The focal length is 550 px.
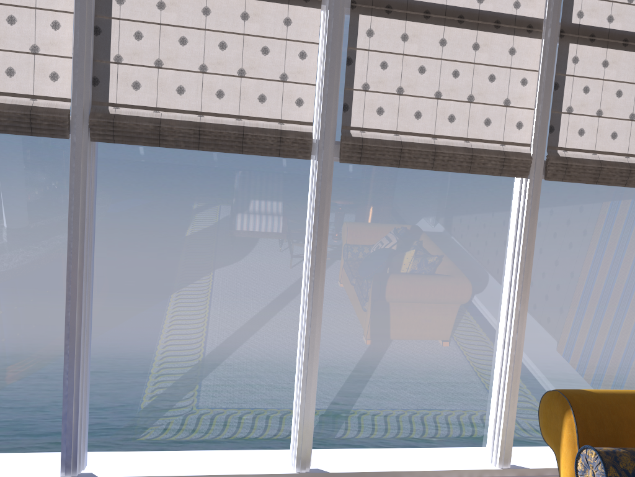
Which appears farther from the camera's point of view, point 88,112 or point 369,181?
point 369,181

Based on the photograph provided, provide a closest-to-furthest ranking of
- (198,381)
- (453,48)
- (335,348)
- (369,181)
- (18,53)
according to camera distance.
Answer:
1. (18,53)
2. (453,48)
3. (198,381)
4. (335,348)
5. (369,181)

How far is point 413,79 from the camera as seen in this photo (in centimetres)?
366

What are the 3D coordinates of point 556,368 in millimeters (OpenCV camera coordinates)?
(10812, 5902, 26168)

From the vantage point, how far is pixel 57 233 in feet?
74.2

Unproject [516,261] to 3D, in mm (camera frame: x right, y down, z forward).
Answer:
(1347, 121, 3951)

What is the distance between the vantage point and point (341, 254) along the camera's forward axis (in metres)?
26.1

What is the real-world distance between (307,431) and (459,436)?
2431 cm

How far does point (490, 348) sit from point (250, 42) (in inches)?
982

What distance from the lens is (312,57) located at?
11.6 ft

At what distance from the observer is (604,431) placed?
2.31 meters

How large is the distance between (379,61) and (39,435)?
2348 cm

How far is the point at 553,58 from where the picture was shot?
12.4 ft

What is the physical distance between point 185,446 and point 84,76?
76.1 ft

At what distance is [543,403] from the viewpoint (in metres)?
2.54

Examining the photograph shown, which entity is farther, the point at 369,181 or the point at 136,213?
the point at 369,181

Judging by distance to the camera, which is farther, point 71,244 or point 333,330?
point 333,330

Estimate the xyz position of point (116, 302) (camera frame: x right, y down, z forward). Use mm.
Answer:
(-8907, 2439, 22996)

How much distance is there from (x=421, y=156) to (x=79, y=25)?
88.6 inches

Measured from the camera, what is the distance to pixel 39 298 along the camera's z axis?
71.9ft

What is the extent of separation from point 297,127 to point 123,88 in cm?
109

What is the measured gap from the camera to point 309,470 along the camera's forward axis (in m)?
3.80

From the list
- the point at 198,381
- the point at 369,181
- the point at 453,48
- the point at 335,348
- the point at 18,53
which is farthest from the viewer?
the point at 369,181
